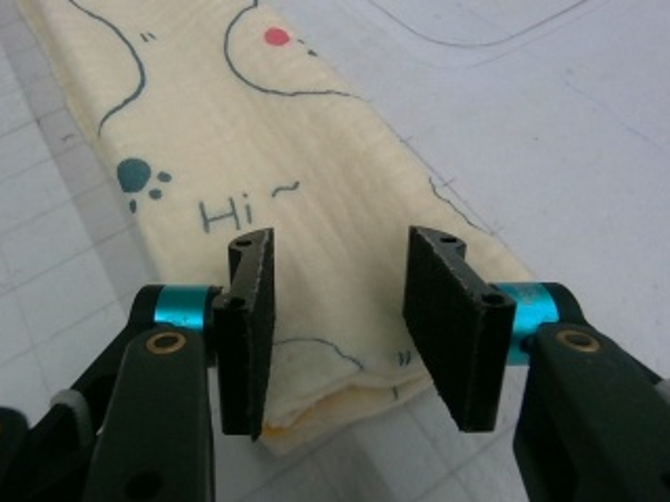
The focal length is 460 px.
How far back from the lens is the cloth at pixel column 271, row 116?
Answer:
115 millimetres.
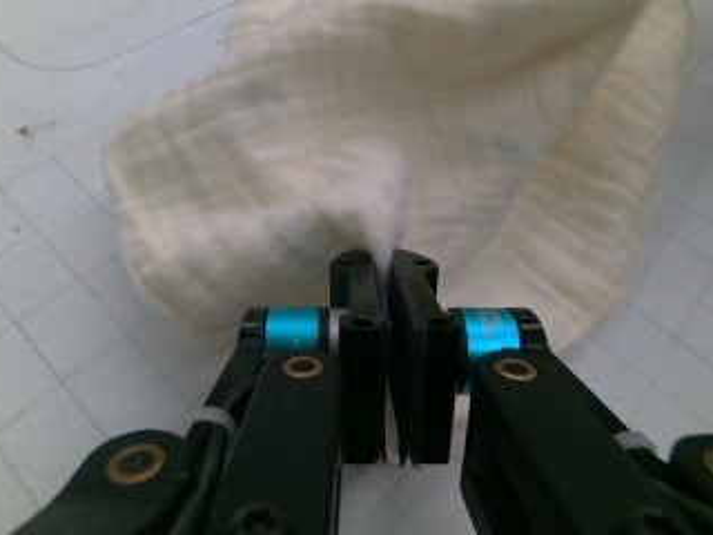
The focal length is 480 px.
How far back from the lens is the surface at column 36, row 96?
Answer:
174 millimetres.
